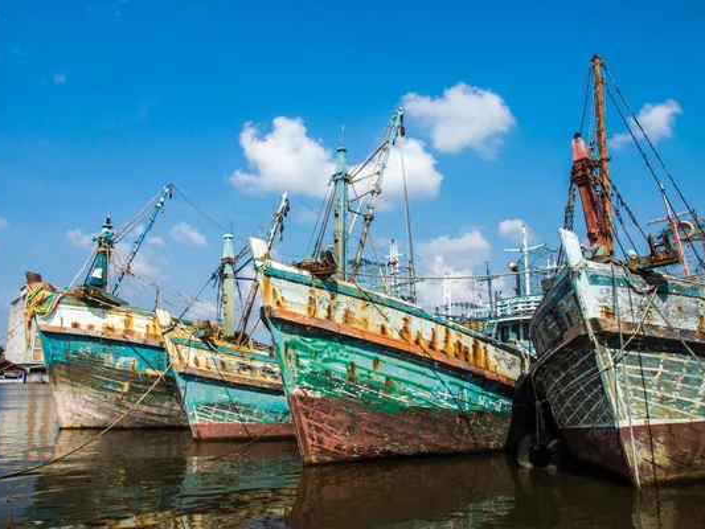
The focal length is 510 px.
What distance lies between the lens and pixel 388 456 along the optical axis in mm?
11115

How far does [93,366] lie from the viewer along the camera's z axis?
706 inches

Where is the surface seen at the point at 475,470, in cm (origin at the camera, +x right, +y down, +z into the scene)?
(254, 425, 1064)

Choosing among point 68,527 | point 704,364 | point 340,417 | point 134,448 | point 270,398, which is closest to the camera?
point 68,527

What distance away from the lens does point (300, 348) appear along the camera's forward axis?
10640 mm

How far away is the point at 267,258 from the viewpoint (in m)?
11.1

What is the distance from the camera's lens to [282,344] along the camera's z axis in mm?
10669

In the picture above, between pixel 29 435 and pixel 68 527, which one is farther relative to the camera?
pixel 29 435

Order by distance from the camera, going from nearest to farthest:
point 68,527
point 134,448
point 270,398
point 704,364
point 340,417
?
point 68,527
point 704,364
point 340,417
point 134,448
point 270,398

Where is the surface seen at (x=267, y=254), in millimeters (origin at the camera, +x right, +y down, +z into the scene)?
(-1869, -215, 11230)

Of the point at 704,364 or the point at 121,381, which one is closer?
the point at 704,364

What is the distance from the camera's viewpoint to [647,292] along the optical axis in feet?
29.0

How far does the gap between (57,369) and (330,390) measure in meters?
12.4

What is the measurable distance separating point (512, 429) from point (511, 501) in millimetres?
5219

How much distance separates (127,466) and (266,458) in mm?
3215

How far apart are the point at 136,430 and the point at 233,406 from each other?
5.02 metres

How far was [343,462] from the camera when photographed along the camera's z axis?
10684 mm

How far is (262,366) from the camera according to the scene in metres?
16.7

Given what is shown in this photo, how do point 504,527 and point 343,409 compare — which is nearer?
point 504,527

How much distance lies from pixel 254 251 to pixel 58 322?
35.2 ft

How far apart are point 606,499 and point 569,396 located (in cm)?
221

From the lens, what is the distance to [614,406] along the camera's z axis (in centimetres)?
847

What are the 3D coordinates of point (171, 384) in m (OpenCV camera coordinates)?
(-6.83, 4.52, 19.12)
